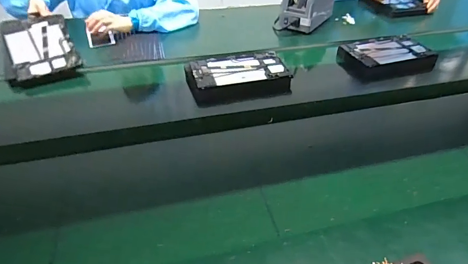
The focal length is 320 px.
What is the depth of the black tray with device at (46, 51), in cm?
84.0
